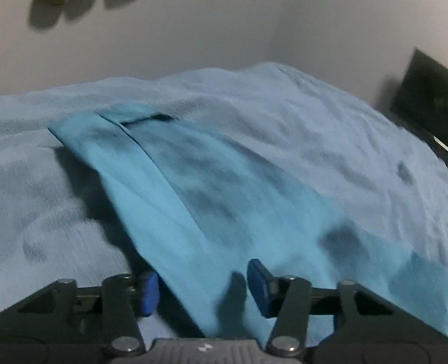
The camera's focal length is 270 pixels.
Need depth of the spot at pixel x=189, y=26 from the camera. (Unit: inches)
55.9 in
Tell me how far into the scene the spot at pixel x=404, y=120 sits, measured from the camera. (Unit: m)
1.443 m
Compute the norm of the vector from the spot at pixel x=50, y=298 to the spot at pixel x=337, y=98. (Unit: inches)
32.4 in
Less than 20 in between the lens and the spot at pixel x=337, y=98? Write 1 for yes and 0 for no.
0
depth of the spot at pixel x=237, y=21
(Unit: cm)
162.3 cm
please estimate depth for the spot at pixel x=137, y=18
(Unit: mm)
1188 mm
